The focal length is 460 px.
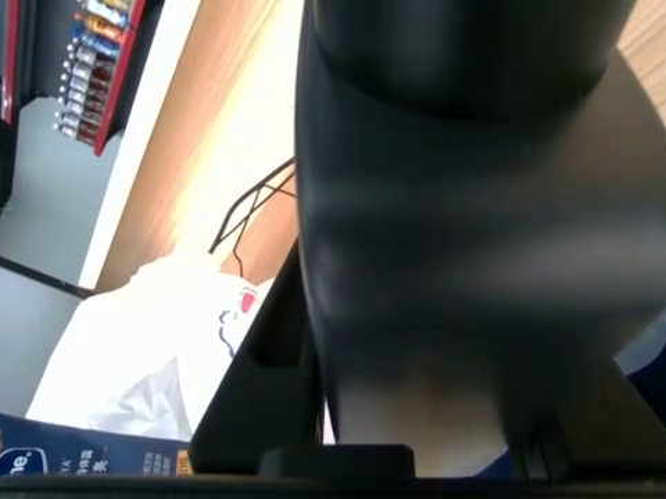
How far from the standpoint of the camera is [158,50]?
0.982 feet

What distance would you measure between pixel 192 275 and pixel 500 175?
0.225m

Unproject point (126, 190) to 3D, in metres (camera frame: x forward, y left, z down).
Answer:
(0.405, 0.176, -0.051)

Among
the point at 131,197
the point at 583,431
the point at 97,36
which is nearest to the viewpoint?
the point at 583,431

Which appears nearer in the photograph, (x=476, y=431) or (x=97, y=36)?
(x=476, y=431)

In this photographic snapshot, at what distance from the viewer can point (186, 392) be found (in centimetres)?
31.9

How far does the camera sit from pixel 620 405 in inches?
2.80

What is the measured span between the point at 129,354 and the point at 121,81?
1.958 meters

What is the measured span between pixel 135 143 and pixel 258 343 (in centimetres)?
32.3

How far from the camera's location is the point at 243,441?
7.0 centimetres

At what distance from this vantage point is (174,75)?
1.031 ft

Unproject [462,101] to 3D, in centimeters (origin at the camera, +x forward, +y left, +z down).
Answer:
(4.6, -1.4, -1.5)

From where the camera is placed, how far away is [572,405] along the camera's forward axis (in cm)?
7.2

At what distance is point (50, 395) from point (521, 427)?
1.038 ft

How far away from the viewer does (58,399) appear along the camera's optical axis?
11.84 inches

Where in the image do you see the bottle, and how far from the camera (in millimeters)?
(489,237), 45 millimeters

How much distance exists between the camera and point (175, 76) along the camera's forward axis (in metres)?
0.316

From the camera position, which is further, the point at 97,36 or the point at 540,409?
the point at 97,36
